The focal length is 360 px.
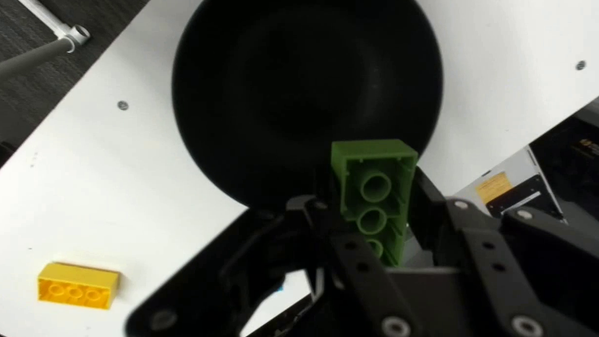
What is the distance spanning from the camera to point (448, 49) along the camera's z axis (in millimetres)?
284

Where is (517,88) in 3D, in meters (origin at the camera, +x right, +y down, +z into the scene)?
(0.184, -0.068, 0.303)

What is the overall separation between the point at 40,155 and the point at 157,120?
103mm

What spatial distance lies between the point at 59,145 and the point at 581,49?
0.431 meters

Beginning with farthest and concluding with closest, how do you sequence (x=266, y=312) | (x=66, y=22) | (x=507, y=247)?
(x=66, y=22), (x=266, y=312), (x=507, y=247)

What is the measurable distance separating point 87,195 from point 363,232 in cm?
26.8

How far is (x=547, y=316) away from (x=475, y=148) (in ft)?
0.934

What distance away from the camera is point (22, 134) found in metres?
1.034

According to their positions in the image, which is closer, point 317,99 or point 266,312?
point 317,99

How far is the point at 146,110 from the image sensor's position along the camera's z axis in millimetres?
287

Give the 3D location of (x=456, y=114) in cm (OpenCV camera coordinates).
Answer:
(13.6, -4.7, 31.1)

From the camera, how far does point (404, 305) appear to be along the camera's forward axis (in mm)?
73

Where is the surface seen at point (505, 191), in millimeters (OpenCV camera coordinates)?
(509, 57, 888)

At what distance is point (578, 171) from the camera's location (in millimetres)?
1007

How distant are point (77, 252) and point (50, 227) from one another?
0.111 feet

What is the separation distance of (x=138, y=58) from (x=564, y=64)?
1.113 ft

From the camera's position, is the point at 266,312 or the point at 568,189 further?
the point at 568,189

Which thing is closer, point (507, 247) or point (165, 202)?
point (507, 247)

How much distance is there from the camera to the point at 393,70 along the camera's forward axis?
265 mm

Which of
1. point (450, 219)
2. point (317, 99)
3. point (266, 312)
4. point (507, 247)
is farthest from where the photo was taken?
point (266, 312)

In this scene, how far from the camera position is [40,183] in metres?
0.310

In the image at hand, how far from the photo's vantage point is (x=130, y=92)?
279 millimetres

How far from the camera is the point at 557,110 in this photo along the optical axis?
12.40 inches
